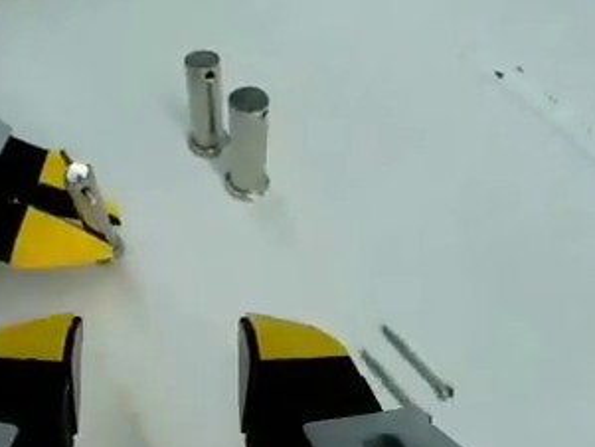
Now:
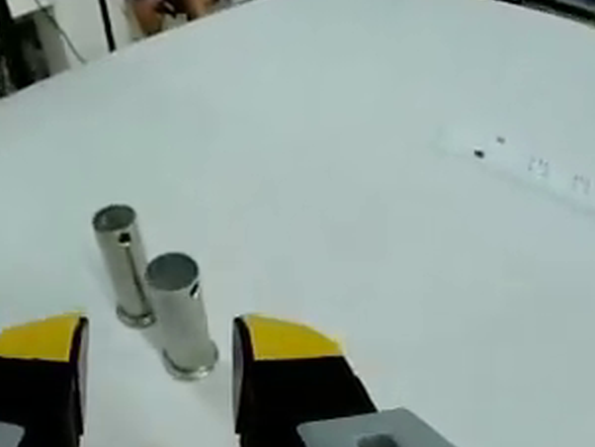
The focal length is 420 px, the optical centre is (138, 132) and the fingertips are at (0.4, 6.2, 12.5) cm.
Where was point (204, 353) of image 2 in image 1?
[259, 179]
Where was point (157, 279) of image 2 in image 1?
[237, 104]
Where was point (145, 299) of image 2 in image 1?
[215, 133]
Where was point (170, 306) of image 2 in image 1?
[243, 127]
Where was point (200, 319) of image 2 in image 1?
[262, 149]
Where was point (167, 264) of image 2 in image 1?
[244, 94]
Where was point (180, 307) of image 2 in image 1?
[251, 129]
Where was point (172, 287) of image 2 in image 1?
[249, 110]
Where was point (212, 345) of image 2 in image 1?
[264, 177]
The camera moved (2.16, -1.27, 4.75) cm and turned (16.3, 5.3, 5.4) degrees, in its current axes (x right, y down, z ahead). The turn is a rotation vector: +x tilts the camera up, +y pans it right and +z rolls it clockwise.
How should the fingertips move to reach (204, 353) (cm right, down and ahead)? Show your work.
In image 1: (259, 179)
Lens distortion: too large to triangulate
Estimated depth ≈ 15.8 cm
Right of the camera ≈ 2.8 cm
Down from the camera ≈ 9.3 cm
From the fingertips = (right, down, depth) - fingertips = (2.8, 9.3, 15.8) - (0.4, 6.2, 12.5) = (2.4, 3.1, 3.3) cm
Between the fingers? no
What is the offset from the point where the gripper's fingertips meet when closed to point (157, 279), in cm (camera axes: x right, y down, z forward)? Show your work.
In image 1: (237, 104)
Lens distortion: too large to triangulate
Estimated depth ≈ 14.0 cm
Right of the camera ≈ 0.6 cm
Down from the camera ≈ 5.1 cm
From the fingertips = (right, down, depth) - fingertips = (0.6, 5.1, 14.0) - (0.4, 6.2, 12.5) = (0.2, -1.1, 1.5) cm
Between the fingers? maybe
